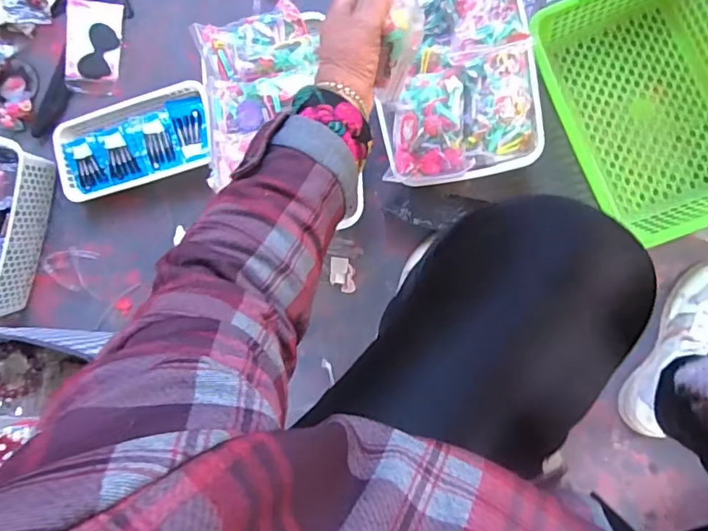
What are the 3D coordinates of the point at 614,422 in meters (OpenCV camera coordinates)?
(0.353, 0.211, 0.738)

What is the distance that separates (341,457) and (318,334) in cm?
55.5

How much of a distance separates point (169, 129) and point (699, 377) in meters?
0.709

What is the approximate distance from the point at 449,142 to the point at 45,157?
658 mm

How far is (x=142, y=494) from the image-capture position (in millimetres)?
155

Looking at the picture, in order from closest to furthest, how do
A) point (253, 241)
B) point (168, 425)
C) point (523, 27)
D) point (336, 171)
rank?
point (168, 425) → point (253, 241) → point (336, 171) → point (523, 27)

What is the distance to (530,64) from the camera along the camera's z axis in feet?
2.056

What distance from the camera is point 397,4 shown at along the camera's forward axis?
435 millimetres

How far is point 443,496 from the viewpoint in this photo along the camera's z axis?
238 millimetres

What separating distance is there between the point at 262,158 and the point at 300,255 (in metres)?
0.078

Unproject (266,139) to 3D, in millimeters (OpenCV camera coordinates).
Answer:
(-67, -97, 384)

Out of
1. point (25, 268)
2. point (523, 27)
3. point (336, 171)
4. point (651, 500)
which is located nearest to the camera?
point (336, 171)

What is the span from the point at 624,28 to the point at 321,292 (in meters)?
0.572

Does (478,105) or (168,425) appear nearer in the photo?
(168,425)

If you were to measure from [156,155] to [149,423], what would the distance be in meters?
0.649

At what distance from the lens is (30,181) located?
2.554 ft

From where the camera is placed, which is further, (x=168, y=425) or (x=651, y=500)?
(x=651, y=500)

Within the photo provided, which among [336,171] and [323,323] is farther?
[323,323]

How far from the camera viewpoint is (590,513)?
35.8 cm

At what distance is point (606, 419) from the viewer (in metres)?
0.740

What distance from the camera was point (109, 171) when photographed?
2.587ft

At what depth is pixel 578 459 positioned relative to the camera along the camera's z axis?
74.9 cm

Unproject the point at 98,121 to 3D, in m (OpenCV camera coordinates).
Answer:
(-0.397, -0.225, 0.771)
